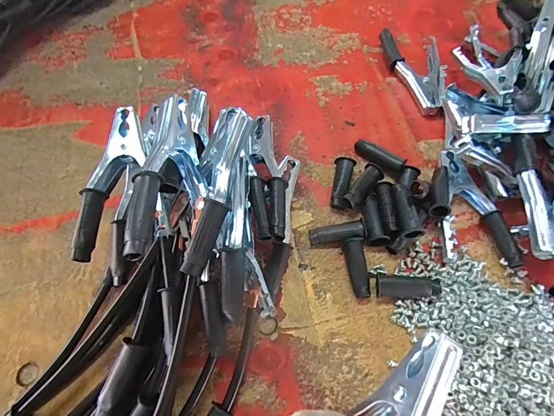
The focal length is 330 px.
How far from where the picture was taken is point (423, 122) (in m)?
0.442

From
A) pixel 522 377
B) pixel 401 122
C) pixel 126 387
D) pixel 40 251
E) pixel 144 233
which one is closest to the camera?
pixel 144 233

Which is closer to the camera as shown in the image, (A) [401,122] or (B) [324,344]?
(B) [324,344]

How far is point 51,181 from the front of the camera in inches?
15.57

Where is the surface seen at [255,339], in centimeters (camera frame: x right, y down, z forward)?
(-2.1, 13.0, 32.7)

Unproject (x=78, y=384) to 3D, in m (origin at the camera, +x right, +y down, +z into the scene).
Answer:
(-0.185, 0.165, 0.308)

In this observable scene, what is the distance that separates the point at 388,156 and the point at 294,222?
142 millimetres

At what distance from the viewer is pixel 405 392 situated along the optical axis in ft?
0.641

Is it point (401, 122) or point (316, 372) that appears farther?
point (401, 122)

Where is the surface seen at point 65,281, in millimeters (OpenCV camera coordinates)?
(-223, 77, 347)

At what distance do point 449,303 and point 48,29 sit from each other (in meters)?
0.660

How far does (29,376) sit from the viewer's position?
311 millimetres

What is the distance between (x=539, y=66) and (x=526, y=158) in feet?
0.475

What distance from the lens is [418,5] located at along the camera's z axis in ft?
1.793

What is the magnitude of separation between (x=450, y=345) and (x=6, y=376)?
383 mm

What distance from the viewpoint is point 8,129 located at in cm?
42.6

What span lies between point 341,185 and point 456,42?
32.6 centimetres

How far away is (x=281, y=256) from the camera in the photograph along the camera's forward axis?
13.39 inches

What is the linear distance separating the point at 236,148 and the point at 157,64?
284 millimetres

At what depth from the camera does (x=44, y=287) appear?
34.5 cm

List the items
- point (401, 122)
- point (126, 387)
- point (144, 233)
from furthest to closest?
point (401, 122) → point (126, 387) → point (144, 233)

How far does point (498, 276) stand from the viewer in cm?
35.7

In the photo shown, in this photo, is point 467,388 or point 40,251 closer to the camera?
point 467,388
